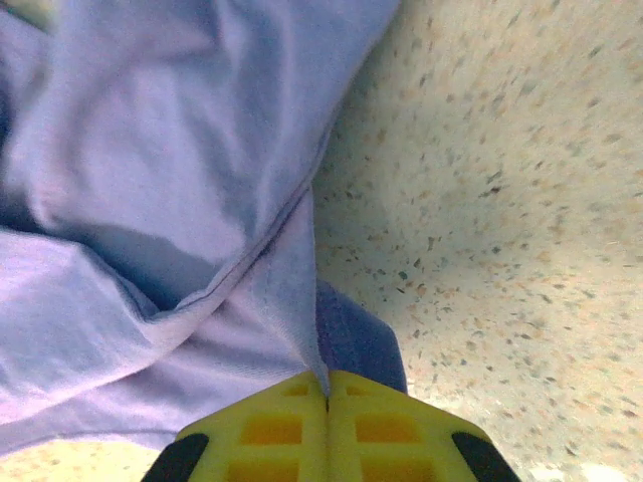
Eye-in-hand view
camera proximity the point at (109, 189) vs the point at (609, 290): the point at (609, 290)
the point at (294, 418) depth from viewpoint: 7.1 centimetres
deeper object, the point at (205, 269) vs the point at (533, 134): the point at (205, 269)
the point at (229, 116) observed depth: 16.0 centimetres
